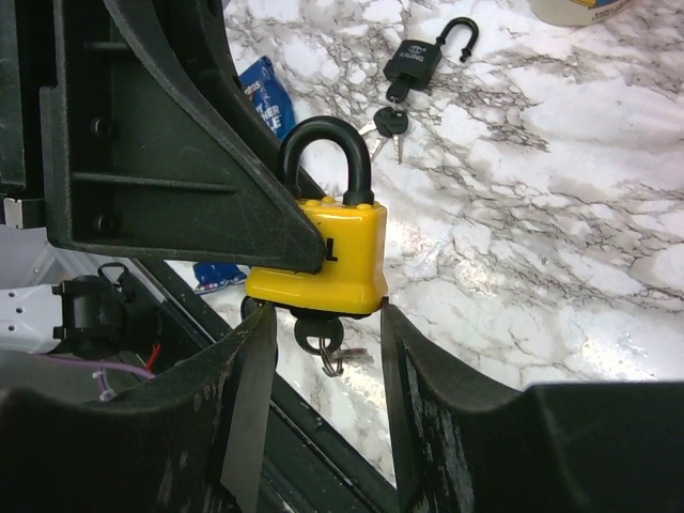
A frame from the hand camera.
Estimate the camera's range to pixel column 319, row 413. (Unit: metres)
About 0.469 metres

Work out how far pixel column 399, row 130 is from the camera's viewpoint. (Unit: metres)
About 0.496 metres

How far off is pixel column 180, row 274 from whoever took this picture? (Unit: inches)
About 23.1 inches

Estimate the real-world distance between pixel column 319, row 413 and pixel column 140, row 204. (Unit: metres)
About 0.383 metres

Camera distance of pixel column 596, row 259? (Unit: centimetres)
About 40.0 centimetres

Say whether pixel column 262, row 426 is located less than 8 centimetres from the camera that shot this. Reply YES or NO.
NO

